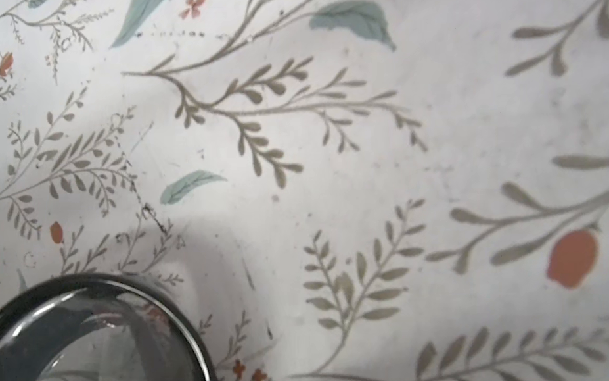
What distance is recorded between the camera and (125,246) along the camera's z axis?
14.2 centimetres

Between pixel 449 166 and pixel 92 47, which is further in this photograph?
pixel 92 47

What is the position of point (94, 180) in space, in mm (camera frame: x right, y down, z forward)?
(-80, -4, 158)

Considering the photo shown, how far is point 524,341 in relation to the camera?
3.76 inches

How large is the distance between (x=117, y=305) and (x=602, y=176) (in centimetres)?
12.2

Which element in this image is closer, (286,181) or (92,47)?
(286,181)

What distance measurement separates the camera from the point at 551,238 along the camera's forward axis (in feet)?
0.33

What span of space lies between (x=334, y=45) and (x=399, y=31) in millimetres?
17

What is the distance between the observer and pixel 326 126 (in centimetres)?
12.9

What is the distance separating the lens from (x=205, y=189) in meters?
0.14

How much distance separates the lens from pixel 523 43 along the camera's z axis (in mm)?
117

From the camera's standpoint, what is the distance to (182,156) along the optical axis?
0.475ft

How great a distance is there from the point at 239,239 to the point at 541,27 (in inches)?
3.33

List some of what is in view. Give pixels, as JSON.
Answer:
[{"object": "black-rimmed case", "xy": [75, 345]}]

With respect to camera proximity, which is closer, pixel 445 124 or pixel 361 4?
pixel 445 124

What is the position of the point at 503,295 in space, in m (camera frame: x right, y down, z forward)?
(0.040, 0.021, 0.100)

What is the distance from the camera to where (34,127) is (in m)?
0.18

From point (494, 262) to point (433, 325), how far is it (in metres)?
0.02
